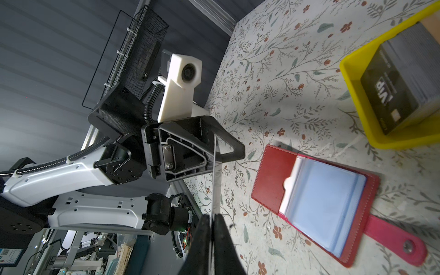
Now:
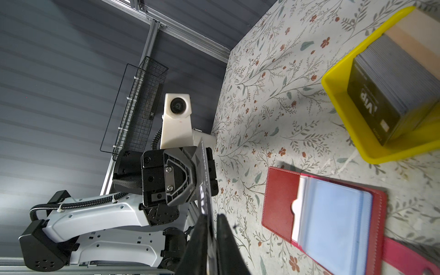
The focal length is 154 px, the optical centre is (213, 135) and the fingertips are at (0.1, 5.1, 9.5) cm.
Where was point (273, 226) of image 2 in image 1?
[262, 199]
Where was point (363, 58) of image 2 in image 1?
[391, 45]
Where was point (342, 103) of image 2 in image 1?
[356, 89]
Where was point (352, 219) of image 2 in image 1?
[343, 197]
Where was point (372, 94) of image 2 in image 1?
[391, 83]
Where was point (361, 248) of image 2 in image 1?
[346, 222]
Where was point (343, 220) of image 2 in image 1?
[334, 198]
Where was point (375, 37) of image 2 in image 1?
[409, 25]
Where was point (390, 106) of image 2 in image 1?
[410, 95]
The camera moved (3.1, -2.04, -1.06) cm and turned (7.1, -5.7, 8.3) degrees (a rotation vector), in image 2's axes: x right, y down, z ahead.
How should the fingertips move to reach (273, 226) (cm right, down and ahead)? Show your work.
In image 1: (262, 199)
Lens distortion: small
With the camera's turn undone = (262, 199) rotated by (-7.1, 5.7, -8.3) degrees = (294, 216)
Disparity in x = 294 - 273 = 21 px
Pixels from centre = 294 - 213 = 81 px
Depth = (focal length × move right - pixels from centre × move ahead) / disparity = (154 × 3.1 - 81 × (-1.06)) / 21 = (477.4 - (-85.86)) / 21 = 563.26 / 21 = 26.8 cm
Right of the camera ≈ 10.5 cm
Down from the camera ≈ 14.9 cm
From the fingertips = (right, down, depth) - fingertips = (10.5, 14.9, 26.8) - (0.1, 5.1, 9.5) = (10.4, 9.8, 17.3) cm
Would closing now pinch that exact spot? no
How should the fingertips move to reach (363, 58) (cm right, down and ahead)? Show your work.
In image 1: (391, 45)
Lens distortion: small
With the camera's turn undone = (391, 45) rotated by (-7.1, 5.7, -8.3) degrees = (400, 34)
Disparity in x = 400 - 363 = 37 px
Pixels from centre = 400 - 213 = 187 px
Depth = (focal length × move right - pixels from centre × move ahead) / disparity = (154 × 3.1 - 187 × (-1.06)) / 37 = (477.4 - (-198.22)) / 37 = 675.62 / 37 = 18.3 cm
Right of the camera ≈ 17.9 cm
Down from the camera ≈ -8.5 cm
From the fingertips = (right, down, depth) - fingertips = (17.9, -8.5, 18.3) - (0.1, 5.1, 9.5) = (17.8, -13.6, 8.8) cm
Would closing now pinch that exact spot? no
